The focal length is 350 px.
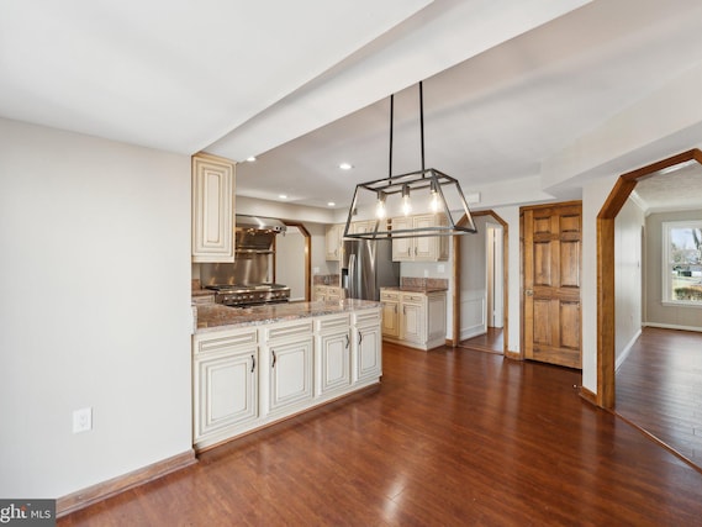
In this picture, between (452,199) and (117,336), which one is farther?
(452,199)

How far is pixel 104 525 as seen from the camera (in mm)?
1882

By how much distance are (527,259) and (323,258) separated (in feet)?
12.8

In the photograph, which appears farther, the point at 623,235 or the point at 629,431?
the point at 623,235

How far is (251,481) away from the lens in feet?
7.20

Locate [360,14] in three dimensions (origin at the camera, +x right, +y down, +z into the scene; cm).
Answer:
(3, -78, 110)

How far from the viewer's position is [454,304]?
5457mm

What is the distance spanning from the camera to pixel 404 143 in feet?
10.6

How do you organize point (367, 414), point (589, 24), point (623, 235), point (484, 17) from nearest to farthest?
point (484, 17) → point (589, 24) → point (367, 414) → point (623, 235)

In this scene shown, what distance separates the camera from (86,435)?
2109 mm

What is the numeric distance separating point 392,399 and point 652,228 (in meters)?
6.96

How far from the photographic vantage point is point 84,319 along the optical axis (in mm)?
2101

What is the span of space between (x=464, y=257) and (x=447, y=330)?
4.13 ft

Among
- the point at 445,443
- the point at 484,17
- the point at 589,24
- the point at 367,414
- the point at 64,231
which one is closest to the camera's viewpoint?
the point at 484,17

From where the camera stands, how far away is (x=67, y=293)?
2.05 metres

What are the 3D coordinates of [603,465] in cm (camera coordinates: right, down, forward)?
(169, 135, 225)

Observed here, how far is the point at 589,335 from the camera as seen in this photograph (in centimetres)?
330

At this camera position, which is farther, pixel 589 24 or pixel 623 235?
pixel 623 235

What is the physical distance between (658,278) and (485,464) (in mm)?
7023

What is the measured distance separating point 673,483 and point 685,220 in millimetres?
6621

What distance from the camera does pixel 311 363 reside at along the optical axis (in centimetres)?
319

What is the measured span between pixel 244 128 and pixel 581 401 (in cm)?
381

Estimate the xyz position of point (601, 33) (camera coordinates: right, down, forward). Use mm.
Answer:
(1227, -1122, 1651)
